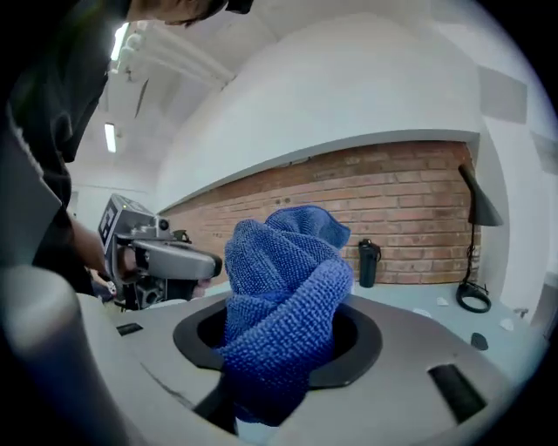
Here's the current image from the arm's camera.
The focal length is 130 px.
> What is the depth value of point column 172, row 281? No need to be exact.
0.13 metres
> How much distance lies between point column 172, row 281 and point column 366, row 200, point to point? No need to be exact.
0.73 metres
> How far back from the lens is point column 196, row 147? No need to be exact.
1.34 metres
> Given point column 283, row 172 and point column 366, row 200, return the one closer to the camera.
Point column 366, row 200
> Which is at less depth: point column 373, row 138 or point column 284, row 117?
Point column 373, row 138
> distance from point column 284, row 117 to point column 311, row 140? No need to be exact.
0.27 metres
